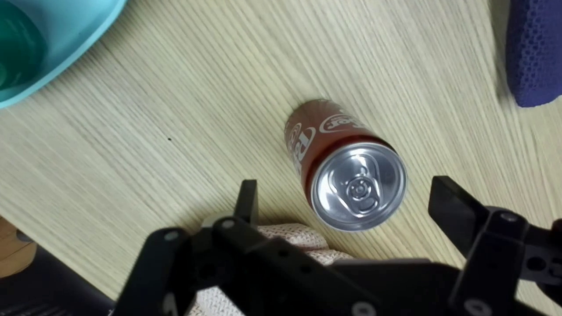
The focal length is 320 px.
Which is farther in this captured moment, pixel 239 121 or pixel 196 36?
pixel 239 121

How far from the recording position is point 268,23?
0.24 meters

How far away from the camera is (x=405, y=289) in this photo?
0.09 m

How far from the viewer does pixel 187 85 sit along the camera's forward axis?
246mm

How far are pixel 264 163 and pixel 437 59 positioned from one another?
0.16 metres

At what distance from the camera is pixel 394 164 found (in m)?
0.17

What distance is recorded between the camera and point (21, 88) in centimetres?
21.0

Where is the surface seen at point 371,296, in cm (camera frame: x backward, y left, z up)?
(-7.5, -2.1, -3.2)

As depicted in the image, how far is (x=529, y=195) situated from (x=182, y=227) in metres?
0.34

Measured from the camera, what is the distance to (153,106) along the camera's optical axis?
0.25 meters

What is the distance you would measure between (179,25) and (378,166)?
17.0 cm

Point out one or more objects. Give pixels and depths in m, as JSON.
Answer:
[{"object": "can", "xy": [324, 127], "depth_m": 0.196}]

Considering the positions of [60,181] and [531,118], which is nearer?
[60,181]

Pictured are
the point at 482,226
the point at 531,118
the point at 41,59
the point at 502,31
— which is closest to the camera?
the point at 482,226

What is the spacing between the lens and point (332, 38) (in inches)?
9.65

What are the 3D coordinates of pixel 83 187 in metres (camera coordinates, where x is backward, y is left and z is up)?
(-0.265, 0.165, -0.024)

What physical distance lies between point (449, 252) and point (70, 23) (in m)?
0.39

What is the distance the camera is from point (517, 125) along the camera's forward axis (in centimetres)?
29.1
